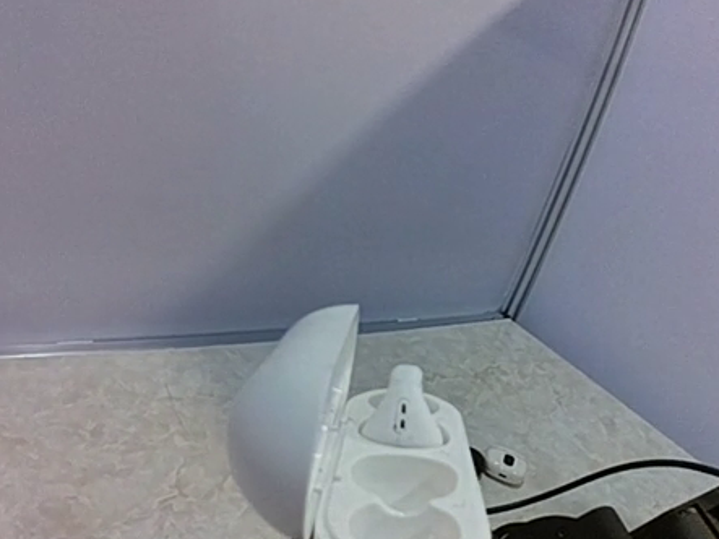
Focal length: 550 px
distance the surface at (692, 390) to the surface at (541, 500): 42.5 centimeters.
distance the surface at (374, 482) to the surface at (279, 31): 56.3 centimeters.
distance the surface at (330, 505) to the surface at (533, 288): 105.3 centimeters.
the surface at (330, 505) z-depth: 6.9 centimeters.
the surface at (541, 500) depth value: 56.0 centimeters.
